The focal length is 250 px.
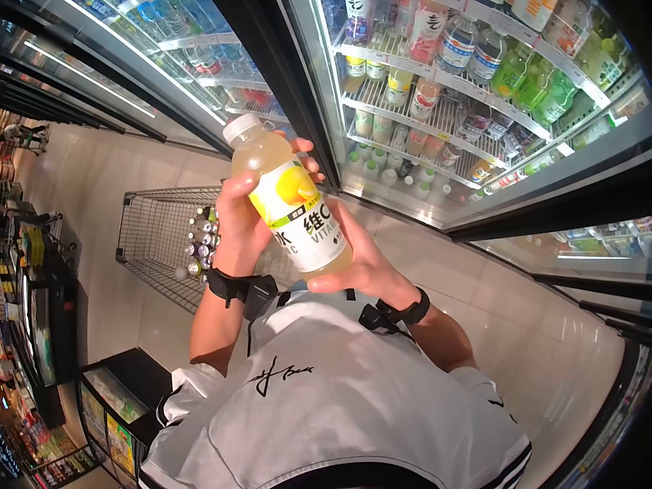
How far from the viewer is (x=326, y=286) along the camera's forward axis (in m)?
0.253

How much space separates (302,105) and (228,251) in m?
0.333

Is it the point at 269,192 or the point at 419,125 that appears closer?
the point at 269,192

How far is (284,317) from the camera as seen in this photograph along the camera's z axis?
432 mm

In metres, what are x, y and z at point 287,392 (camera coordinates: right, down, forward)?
(-0.033, 0.146, 0.212)

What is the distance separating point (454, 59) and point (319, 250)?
51.4 cm

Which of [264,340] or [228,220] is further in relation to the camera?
[264,340]

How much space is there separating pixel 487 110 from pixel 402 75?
0.247 meters

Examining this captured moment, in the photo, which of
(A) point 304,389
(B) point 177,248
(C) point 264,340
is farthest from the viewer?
(B) point 177,248

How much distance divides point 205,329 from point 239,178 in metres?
0.242

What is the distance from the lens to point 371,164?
1.078 m

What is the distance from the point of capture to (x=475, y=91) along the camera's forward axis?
1.362 feet

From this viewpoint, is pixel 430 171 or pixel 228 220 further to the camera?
pixel 430 171

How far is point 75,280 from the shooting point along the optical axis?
1.787 meters

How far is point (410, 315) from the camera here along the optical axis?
12.18 inches

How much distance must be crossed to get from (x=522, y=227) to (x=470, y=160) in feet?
1.233

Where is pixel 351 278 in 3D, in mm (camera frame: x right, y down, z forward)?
(26, 35, 254)

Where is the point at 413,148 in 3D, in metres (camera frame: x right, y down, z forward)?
(0.346, -0.361, 0.874)

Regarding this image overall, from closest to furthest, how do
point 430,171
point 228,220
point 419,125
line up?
point 228,220 < point 419,125 < point 430,171

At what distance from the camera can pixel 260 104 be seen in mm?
1011

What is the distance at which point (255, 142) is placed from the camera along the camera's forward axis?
220 mm

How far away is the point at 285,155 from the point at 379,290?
182 mm

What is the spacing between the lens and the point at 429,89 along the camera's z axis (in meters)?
0.530
